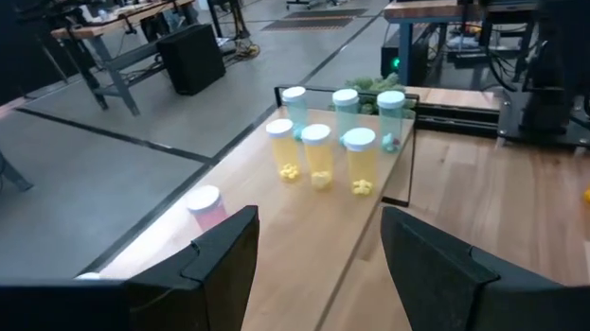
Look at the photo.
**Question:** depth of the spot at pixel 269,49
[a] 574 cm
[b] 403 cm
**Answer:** [b] 403 cm

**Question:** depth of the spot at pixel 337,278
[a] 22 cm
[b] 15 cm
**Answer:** [a] 22 cm

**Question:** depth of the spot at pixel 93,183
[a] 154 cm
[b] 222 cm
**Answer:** [b] 222 cm

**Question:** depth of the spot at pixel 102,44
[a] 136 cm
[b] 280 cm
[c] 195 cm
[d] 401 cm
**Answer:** [b] 280 cm

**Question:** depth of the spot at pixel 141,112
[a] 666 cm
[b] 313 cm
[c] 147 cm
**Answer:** [b] 313 cm

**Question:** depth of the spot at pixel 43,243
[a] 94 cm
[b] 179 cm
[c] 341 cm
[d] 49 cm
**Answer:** [b] 179 cm

